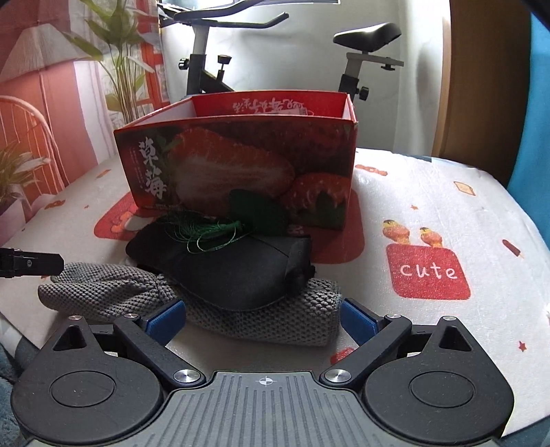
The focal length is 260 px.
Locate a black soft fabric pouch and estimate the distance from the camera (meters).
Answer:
(241, 272), 0.182 meters

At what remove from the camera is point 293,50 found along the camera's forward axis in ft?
3.026

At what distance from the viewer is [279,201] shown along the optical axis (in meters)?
0.287

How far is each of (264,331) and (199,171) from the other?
0.200 m

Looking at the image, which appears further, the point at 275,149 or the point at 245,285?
the point at 275,149

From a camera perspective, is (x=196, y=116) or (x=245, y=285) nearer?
(x=245, y=285)

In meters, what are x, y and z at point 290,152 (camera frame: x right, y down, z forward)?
(0.026, -0.087, 0.246)

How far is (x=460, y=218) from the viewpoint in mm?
294

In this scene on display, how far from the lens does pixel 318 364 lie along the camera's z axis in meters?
0.169

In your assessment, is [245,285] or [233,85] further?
[233,85]

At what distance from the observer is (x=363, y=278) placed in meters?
0.232

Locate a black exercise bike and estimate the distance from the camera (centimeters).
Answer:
(364, 45), 60.5 centimeters

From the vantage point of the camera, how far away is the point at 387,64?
646mm

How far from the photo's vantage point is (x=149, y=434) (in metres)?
0.038

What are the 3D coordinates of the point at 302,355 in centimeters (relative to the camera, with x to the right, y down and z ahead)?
(2.9, 8.6, 17.7)

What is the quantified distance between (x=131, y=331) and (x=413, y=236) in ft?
0.991

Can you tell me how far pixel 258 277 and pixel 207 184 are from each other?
0.548 feet

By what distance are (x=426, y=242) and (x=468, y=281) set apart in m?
0.073

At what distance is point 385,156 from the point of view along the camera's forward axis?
1.543ft

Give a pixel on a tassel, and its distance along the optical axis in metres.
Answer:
(209, 230), 0.235 metres
